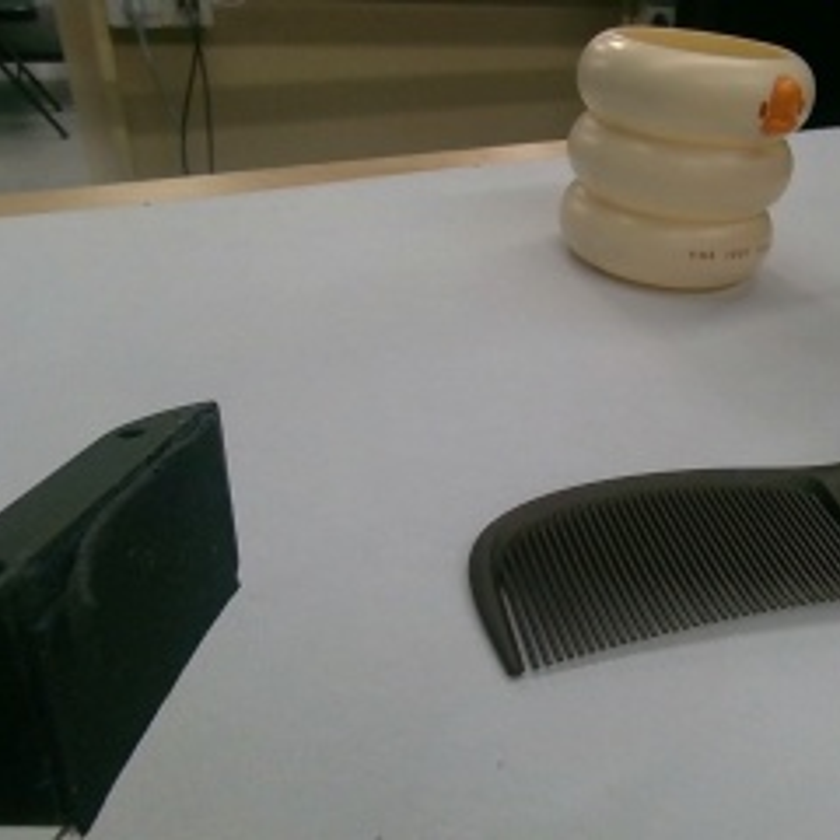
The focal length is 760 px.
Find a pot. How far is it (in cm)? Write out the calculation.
Position in the image: (687, 155)
Opposite edges: (567, 143), (789, 175)
Size in the image = √((789 - 567)² + (175 - 143)²) = 224 px
Physical size ≈ 9.9 cm
Distance from the camera = focal length · physical size / size in the image = 760 · 9.9 / 224 = 33.6 cm
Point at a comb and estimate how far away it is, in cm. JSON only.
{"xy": [687, 558], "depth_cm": 19.8}
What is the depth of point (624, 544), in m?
0.200
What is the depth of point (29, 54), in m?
2.866
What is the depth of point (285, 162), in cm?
156.3
